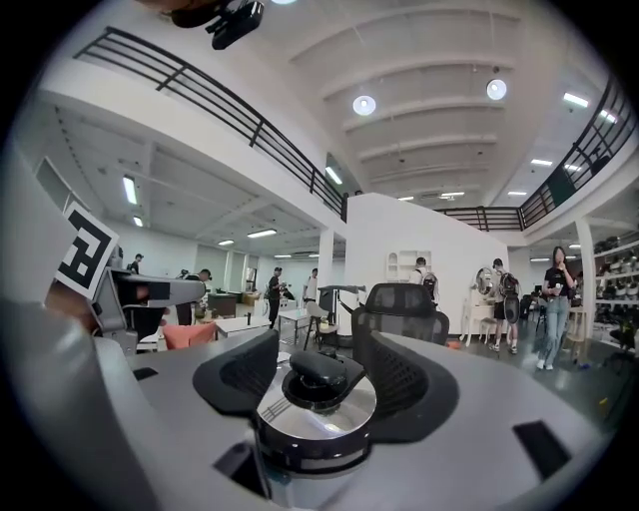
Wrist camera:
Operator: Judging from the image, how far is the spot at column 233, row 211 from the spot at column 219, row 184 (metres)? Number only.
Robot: 0.8
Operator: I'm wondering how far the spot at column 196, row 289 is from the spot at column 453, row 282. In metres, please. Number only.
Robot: 3.8
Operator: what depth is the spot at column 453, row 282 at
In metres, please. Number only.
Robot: 2.6
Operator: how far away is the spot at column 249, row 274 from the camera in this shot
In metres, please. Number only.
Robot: 6.0
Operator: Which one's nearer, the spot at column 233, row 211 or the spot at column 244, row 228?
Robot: spot at column 233, row 211
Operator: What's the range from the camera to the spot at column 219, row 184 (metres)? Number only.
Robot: 2.1
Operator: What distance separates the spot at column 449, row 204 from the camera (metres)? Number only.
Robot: 5.8
